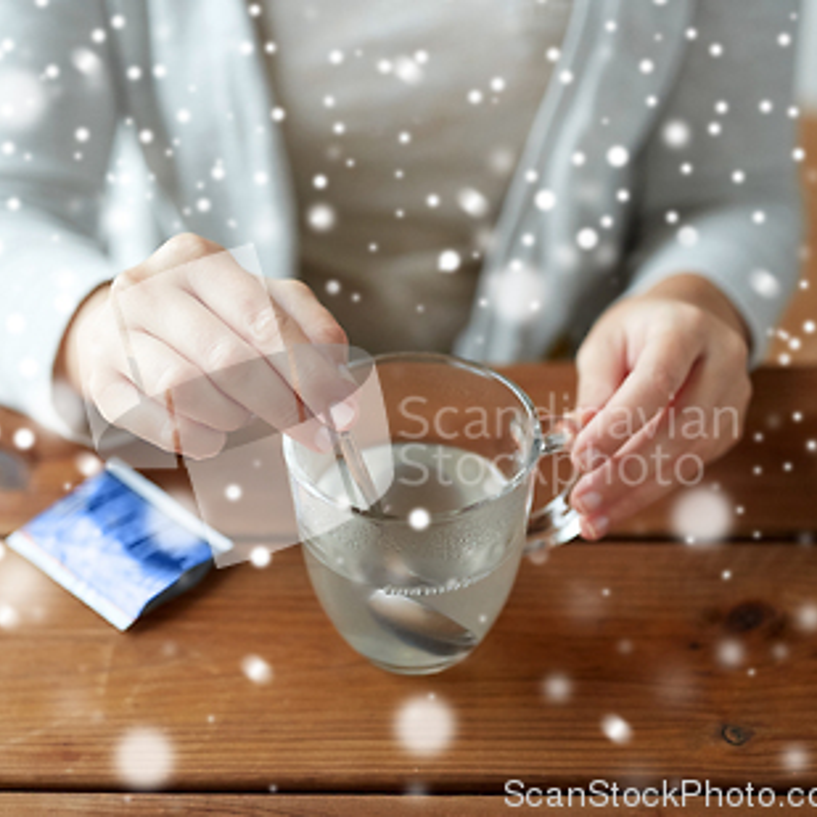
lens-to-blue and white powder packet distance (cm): 44.3
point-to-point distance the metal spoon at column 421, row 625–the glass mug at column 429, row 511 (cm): 3.8
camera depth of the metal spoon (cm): 38.0
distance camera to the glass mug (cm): 39.1
